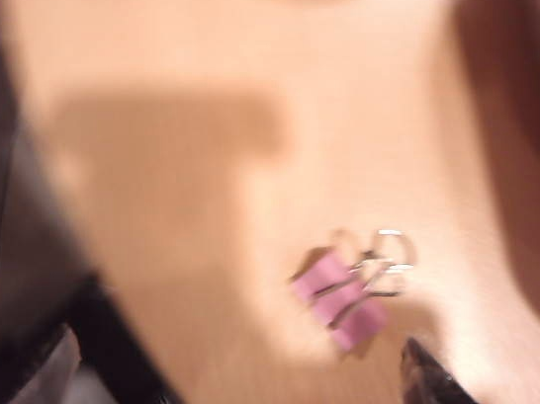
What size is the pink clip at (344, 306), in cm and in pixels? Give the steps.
Real span: about 2.7 cm
Endpoints: (311, 267), (370, 336)
Span in pixels = sqrt((370 - 311)^2 + (336 - 267)^2) = 91 px
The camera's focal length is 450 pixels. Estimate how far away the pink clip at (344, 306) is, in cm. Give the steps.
Distance from the camera = focal length * real span / span in pixels = 450 * 2.7 / 91 = 13.4 cm
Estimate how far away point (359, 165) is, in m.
0.149
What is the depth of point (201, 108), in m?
0.157
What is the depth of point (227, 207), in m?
0.150
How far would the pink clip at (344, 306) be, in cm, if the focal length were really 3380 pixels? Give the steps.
Distance from the camera = focal length * real span / span in pixels = 3380 * 2.7 / 91 = 100.3 cm
